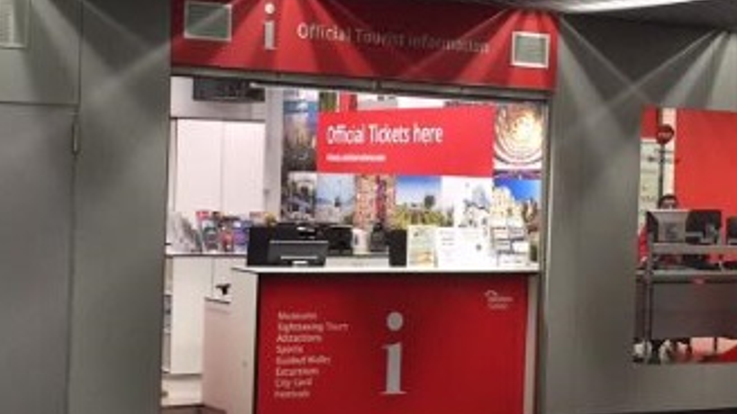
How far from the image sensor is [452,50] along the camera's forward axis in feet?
31.5

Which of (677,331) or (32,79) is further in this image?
(677,331)

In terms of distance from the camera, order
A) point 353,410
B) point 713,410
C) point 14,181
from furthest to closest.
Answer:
point 713,410 → point 353,410 → point 14,181

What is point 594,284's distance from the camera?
1033cm

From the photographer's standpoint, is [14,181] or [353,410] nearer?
[14,181]

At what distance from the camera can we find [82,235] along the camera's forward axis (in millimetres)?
8131

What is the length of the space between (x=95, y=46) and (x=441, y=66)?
2.57 metres

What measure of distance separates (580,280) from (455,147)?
143 cm

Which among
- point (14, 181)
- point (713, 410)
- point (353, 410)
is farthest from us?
point (713, 410)

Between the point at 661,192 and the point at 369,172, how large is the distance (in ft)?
8.45

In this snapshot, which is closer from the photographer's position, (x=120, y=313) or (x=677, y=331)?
(x=120, y=313)

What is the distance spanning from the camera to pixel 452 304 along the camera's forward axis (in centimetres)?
973

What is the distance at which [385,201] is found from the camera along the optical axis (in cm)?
1286

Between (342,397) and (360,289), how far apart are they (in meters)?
0.72

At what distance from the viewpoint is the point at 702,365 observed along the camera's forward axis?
10.9 m

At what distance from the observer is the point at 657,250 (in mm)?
10966

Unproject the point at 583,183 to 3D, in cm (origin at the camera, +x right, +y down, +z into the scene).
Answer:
(154, -17, 1020)

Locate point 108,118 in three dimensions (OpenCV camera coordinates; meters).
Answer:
(-1.56, -0.53, 8.20)

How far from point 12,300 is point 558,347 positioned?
4.10 metres

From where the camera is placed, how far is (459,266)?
993cm

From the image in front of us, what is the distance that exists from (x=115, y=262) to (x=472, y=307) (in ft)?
9.06

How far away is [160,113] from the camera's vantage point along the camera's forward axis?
8.41 meters

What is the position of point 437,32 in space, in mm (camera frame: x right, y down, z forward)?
(466, -1194, 9542)
